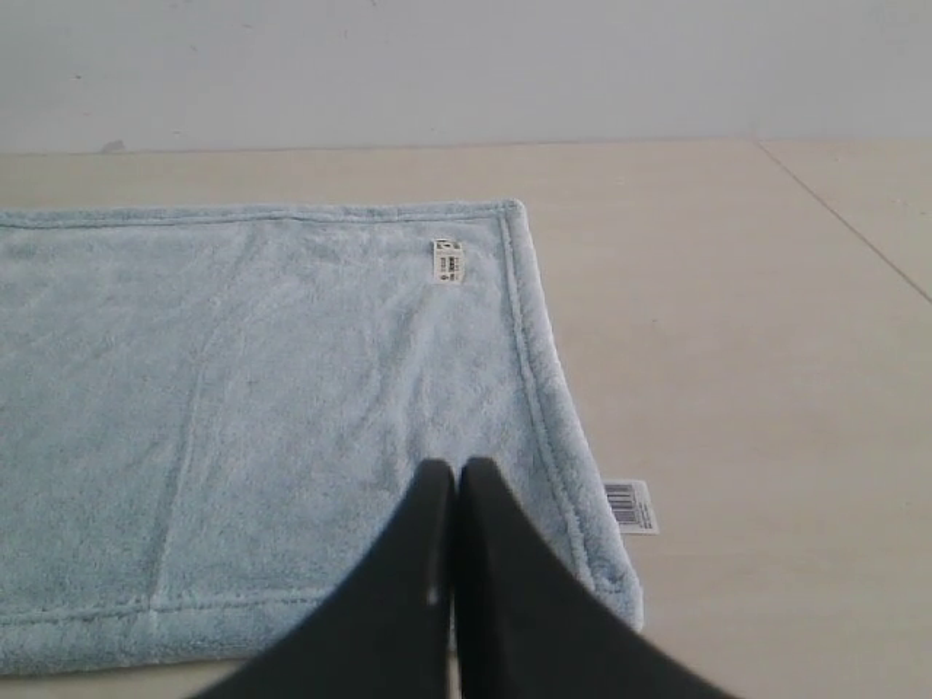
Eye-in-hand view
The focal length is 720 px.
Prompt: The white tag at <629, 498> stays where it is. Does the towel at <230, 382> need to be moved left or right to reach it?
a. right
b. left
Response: a.

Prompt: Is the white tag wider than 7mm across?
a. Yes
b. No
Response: a.

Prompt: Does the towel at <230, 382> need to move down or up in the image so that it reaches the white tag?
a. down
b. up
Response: a.

